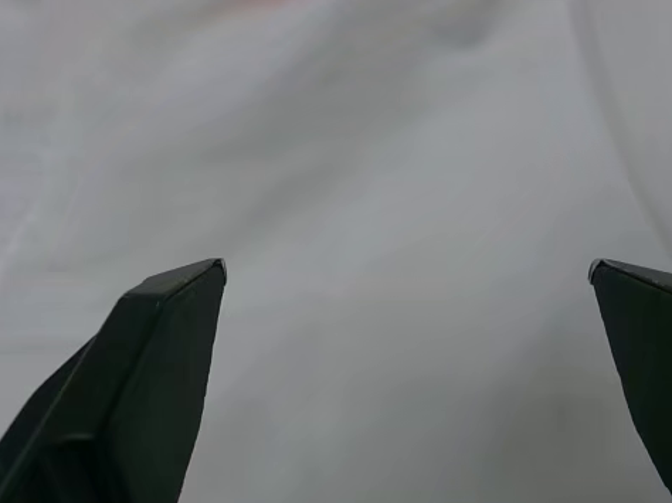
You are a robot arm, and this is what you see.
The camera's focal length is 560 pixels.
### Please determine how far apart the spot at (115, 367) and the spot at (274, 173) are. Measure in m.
Approximately 0.124 m

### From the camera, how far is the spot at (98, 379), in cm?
Approximately 6.4 cm

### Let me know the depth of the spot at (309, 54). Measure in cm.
Approximately 19.4 cm

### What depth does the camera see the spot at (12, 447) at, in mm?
Approximately 60 mm

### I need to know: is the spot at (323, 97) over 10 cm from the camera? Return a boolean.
True

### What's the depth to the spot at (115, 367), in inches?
Approximately 2.6 in

